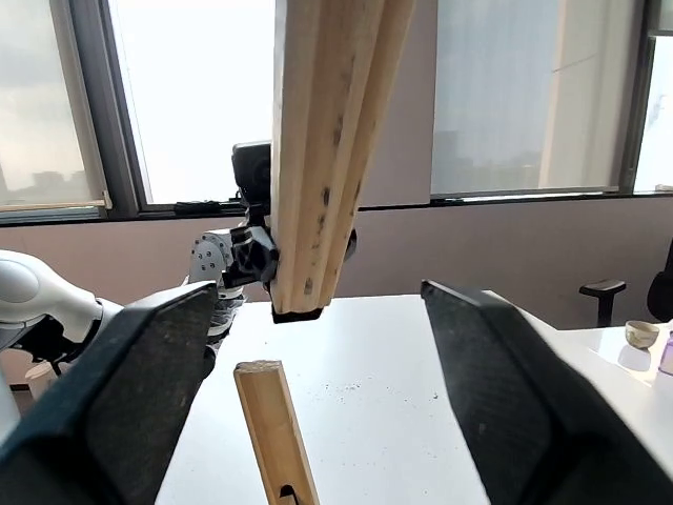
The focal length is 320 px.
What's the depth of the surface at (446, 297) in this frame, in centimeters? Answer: 8.6cm
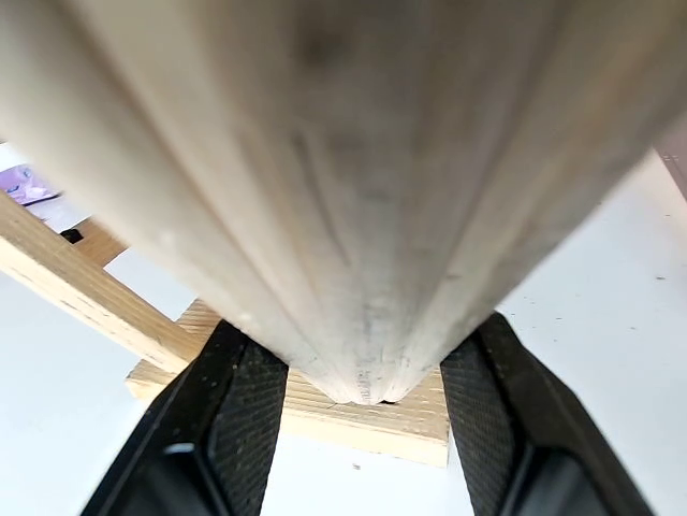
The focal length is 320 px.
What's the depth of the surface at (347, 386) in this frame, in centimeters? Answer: 9.3cm
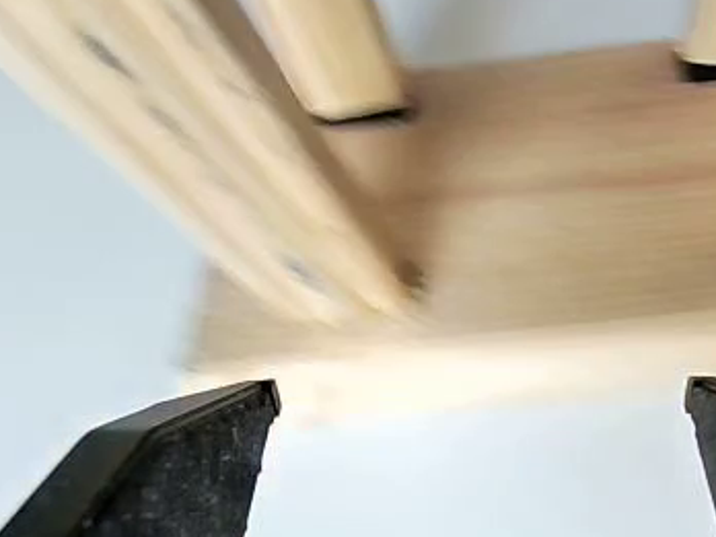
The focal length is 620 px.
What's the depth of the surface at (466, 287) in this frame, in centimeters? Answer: 18.9cm
